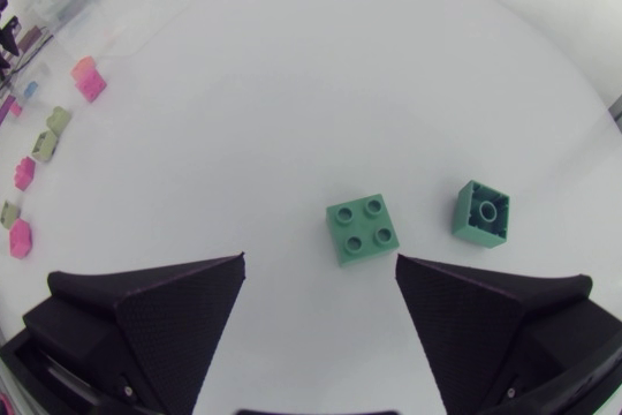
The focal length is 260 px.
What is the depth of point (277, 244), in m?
0.149
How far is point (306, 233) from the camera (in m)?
0.152
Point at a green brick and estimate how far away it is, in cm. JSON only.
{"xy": [358, 218], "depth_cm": 13.6}
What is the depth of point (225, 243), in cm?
14.9
